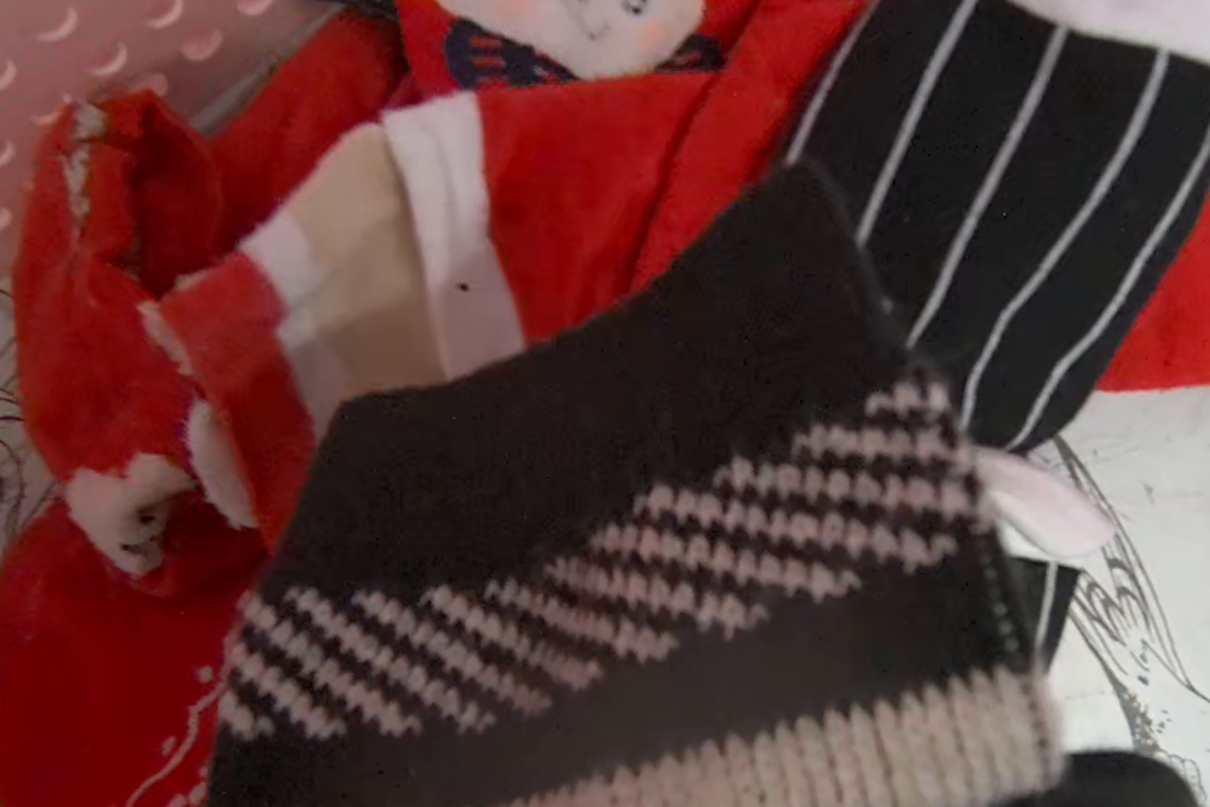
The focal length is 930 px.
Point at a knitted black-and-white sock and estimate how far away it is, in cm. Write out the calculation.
Position in the image: (1023, 116)
Opposite edges: (843, 47), (1177, 249)
Span in pixels = sqrt((1177 - 843)^2 + (249 - 47)^2) = 390 px
Actual span ≈ 6.9 cm
Distance from the camera = focal length * actual span / span in pixels = 930 * 6.9 / 390 = 16.5 cm
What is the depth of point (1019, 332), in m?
0.168
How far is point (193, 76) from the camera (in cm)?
20.7
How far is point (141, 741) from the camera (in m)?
0.192
